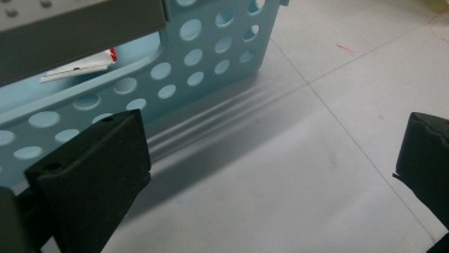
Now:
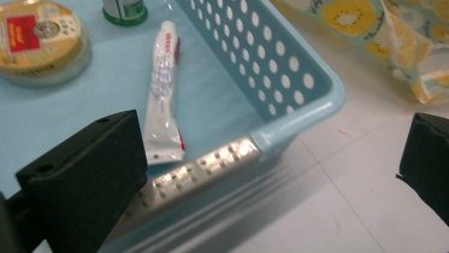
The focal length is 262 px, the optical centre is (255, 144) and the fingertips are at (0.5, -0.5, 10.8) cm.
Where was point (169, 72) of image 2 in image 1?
out of view
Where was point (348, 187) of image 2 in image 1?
[348, 113]
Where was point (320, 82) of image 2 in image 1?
out of view
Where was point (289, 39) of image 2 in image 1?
out of view
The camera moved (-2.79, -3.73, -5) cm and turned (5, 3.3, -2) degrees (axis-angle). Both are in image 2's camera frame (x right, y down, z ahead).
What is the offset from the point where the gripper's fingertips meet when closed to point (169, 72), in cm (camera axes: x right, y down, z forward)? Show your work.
Same point in image 1: out of view, so can't triangulate
Depth ≈ 19.9 cm
Right of the camera = (x − centre x) × depth / focal length = (169 − 255) × 19.9 / 262 = -6.5 cm
Down from the camera = (y − centre y) × depth / focal length = (72 − 144) × 19.9 / 262 = -5.5 cm
Offset = (right, down, depth) − fingertips = (-6.5, -5.5, 19.9) − (0.5, -0.5, 10.8) = (-7.0, -5.0, 9.1) cm
Between the fingers? no
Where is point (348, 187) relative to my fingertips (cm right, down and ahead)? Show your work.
Same point in image 1: (348, 113)
Lens distortion: small
Corrected for the turn = (348, 113) rotated by (-5, -3.3, 2) degrees = (331, 139)
Parallax in y = 139 − 187 = -48 px
Pixels from centre = 139 − 144 = -5 px
Depth = (focal length × move down − pixels from centre × move ahead) / parallax = (262 × (-3.73) − (-5) × (-5)) / (-48) = (-977.26 − 25) / (-48) = -1002.26 / (-48) = 20.9 cm
Right of the camera = (x − centre x) × depth / focal length = (348 − 255) × 20.9 / 262 = 7.4 cm
Down from the camera = (y − centre y) × depth / focal length = (187 − 144) × 20.9 / 262 = 3.4 cm
Offset = (right, down, depth) − fingertips = (7.4, 3.4, 20.9) − (0.5, -0.5, 10.8) = (6.9, 3.9, 10.1) cm
Between the fingers? no
